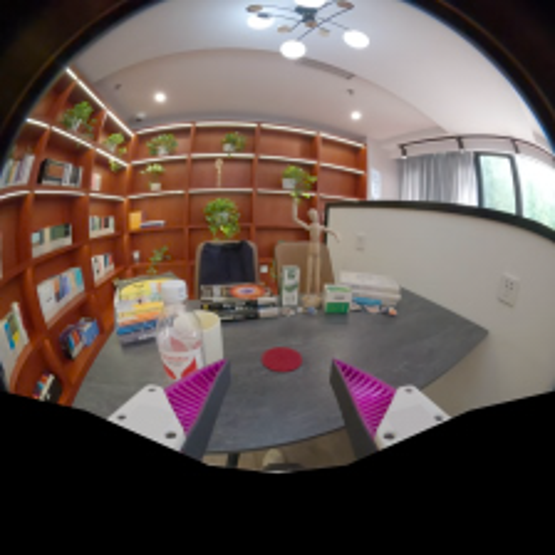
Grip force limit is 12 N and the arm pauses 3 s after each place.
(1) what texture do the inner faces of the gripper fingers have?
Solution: Ridged, with parallel ribs
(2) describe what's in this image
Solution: A fisheye view from a gripper with magenta finger pads over a desk holding a bottle, a red disc, boxes and a wooden figure, with lit shelves of books and plants behind.
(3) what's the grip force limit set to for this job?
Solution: The grip force limit is 12 N.
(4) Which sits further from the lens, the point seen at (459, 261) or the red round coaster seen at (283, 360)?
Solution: the point seen at (459, 261)
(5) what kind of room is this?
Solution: It looks like an office or study with wooden bookshelves along the walls.
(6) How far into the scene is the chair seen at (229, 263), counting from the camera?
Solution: 1.23 meters
